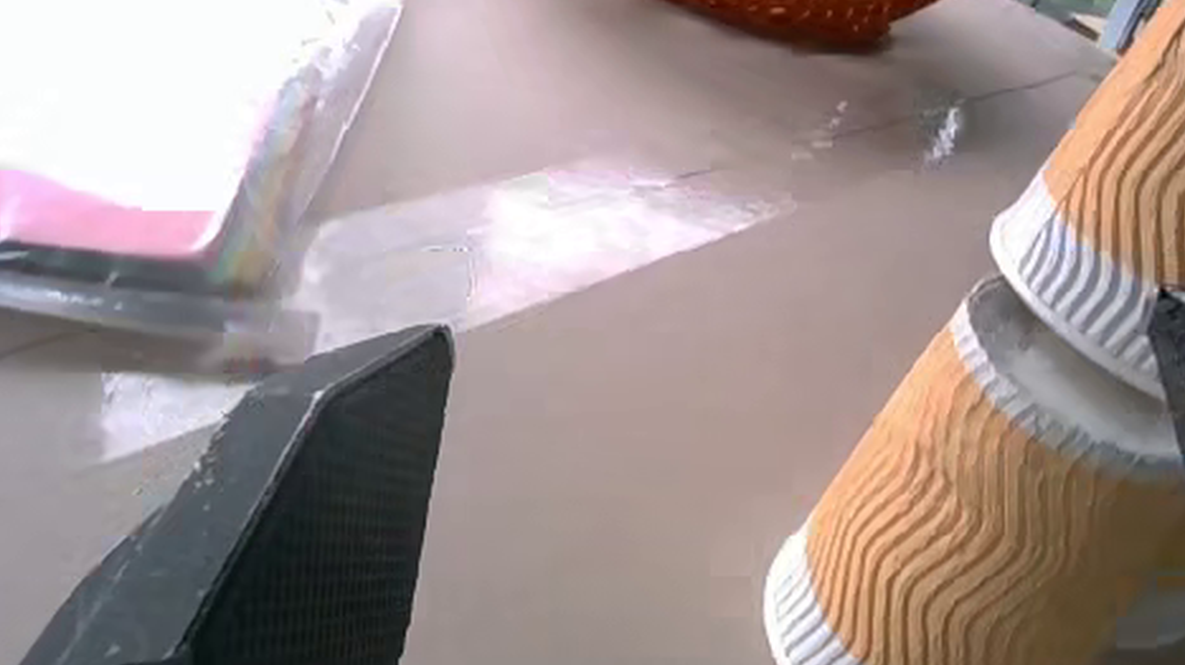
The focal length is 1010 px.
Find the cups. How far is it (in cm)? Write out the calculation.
Location: (990, 546)
Opposite edges: (849, 460), (1104, 644)
Apparent size = √((1104 - 849)² + (644 - 460)²) = 314 px
True size ≈ 5.8 cm
Depth = focal length · true size / apparent size = 1010 · 5.8 / 314 = 18.7 cm
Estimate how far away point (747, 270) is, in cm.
32.2
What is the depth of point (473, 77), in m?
0.37
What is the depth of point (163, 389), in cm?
20.3
